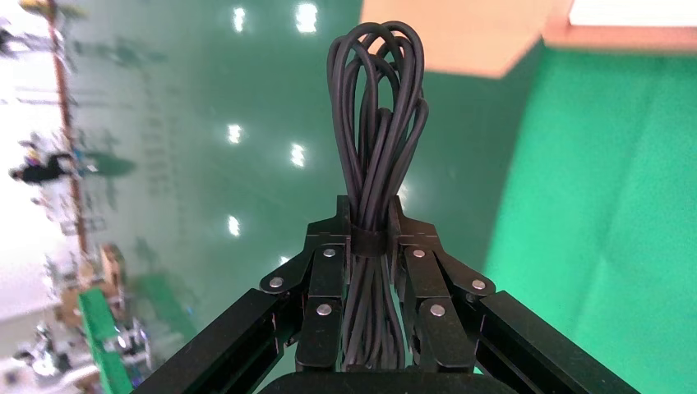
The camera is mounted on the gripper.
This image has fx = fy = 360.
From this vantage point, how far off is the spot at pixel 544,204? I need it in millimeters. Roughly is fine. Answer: 408 millimeters
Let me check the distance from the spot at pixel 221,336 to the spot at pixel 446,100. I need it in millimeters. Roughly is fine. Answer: 446 millimeters
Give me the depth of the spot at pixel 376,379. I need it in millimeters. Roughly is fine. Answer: 69 millimeters
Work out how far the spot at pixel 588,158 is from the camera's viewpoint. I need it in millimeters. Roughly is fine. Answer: 372 millimeters
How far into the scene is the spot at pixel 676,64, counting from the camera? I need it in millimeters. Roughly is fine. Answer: 316 millimeters
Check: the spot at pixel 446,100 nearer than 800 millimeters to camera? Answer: yes
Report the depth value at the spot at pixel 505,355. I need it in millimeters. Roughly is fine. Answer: 95 millimeters
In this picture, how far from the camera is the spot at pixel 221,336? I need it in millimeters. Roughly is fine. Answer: 89 millimeters
